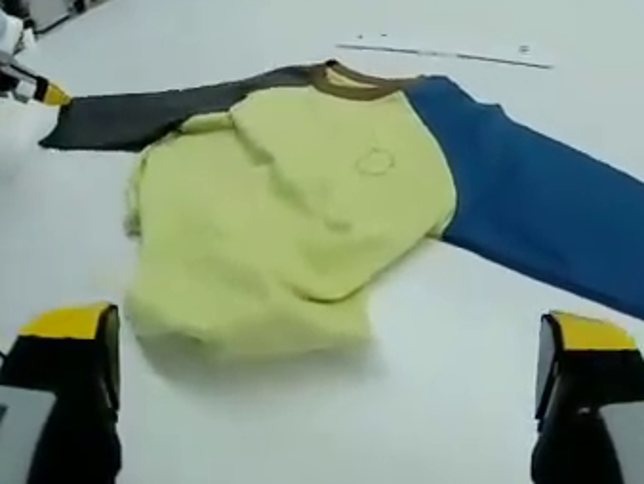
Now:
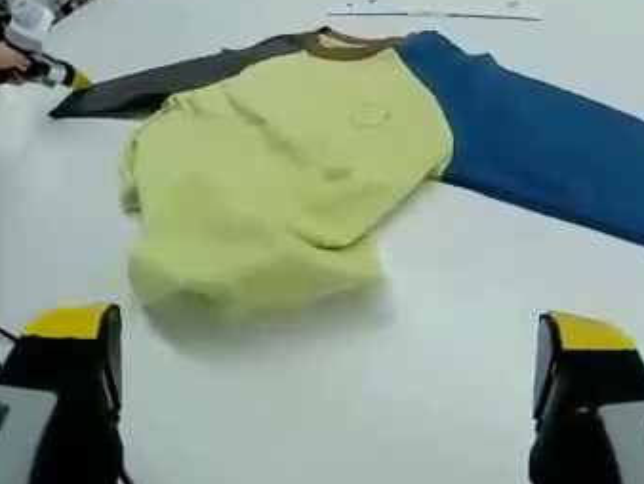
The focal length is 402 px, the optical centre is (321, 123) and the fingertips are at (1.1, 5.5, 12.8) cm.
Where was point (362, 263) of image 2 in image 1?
[355, 321]
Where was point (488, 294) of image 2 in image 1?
[484, 349]
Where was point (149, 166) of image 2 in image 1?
[153, 198]
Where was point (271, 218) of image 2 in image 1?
[268, 269]
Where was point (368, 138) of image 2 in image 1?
[372, 186]
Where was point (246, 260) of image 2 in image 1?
[239, 310]
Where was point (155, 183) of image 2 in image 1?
[157, 218]
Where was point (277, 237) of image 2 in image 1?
[271, 290]
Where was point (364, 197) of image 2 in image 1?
[363, 250]
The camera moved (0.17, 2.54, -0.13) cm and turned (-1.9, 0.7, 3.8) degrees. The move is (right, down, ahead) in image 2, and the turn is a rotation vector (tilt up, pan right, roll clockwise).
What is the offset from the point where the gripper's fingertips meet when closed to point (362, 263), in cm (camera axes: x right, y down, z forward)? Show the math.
Same point in image 1: (355, 321)
Lens distortion: too large to triangulate
Depth by eye: about 20.3 cm
Right of the camera: about 2.2 cm
Down from the camera: about 7.4 cm
From the fingertips = (right, down, depth) - fingertips = (2.2, 7.4, 20.3) - (1.1, 5.5, 12.8) = (1.1, 1.9, 7.5) cm
Between the fingers? no
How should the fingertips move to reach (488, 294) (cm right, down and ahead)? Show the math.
Same point in image 1: (484, 349)
Lens distortion: too large to triangulate
Depth by eye: about 18.9 cm
Right of the camera: about 9.0 cm
Down from the camera: about 9.2 cm
From the fingertips = (right, down, depth) - fingertips = (9.0, 9.2, 18.9) - (1.1, 5.5, 12.8) = (7.9, 3.7, 6.1) cm
Between the fingers? no
